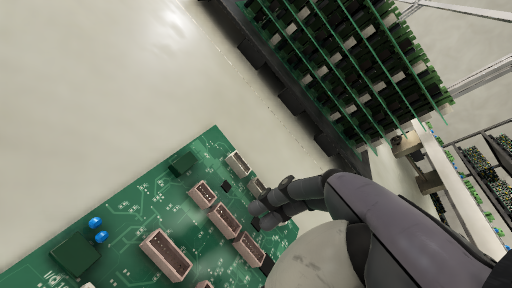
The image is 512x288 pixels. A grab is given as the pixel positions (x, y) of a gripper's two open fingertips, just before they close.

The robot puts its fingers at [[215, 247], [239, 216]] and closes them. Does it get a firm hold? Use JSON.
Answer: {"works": true}

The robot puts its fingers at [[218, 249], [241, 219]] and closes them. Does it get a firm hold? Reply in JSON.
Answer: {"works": true}

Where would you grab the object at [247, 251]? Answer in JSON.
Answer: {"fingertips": [[213, 244], [236, 210]]}

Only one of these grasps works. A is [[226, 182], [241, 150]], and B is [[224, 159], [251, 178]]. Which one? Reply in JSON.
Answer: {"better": "A", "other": "blocked"}

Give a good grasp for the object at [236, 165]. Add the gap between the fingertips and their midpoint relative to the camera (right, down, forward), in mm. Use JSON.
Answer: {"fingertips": [[226, 176], [243, 156]], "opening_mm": 33, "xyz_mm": [-18, 19, 205]}

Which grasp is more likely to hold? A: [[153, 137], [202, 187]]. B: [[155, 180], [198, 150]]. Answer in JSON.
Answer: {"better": "B", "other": "blocked"}

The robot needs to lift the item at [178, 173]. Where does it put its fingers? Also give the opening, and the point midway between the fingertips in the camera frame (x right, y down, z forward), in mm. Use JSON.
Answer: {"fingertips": [[162, 193], [197, 143]], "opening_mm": 53, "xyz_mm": [-53, 15, 166]}

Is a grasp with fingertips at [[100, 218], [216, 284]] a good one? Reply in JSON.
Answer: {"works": false, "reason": "blocked"}

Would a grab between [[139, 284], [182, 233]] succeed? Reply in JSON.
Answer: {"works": true}

